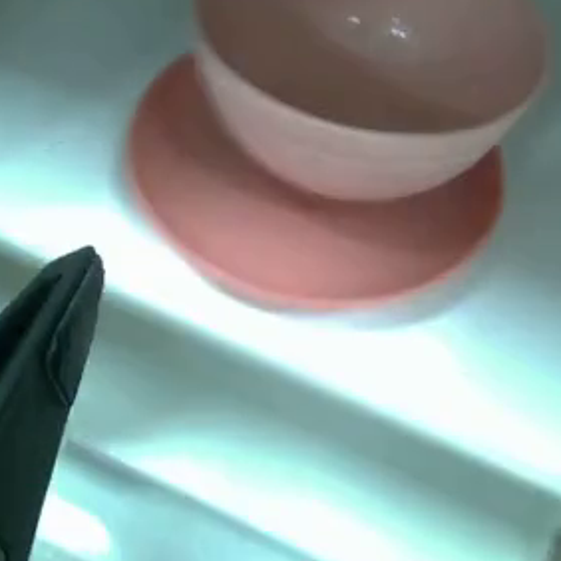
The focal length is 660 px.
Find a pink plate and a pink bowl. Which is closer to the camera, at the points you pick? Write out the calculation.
Pink plate: at (309, 253), depth: about 24.4 cm
Pink bowl: at (373, 44), depth: about 29.0 cm
Depths: 24.4 < 29.0
Answer: pink plate
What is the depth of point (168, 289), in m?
0.250
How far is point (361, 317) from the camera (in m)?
0.244
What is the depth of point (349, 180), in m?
0.237
